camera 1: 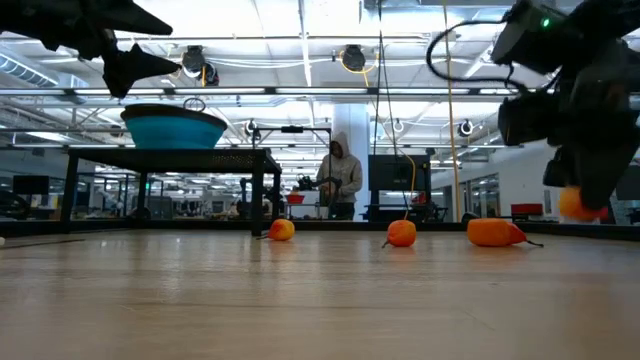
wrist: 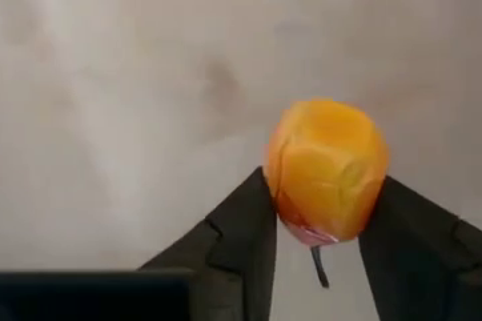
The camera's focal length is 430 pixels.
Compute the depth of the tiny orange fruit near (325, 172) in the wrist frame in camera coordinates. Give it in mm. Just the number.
84
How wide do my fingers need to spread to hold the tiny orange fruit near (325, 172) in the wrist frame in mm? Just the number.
25
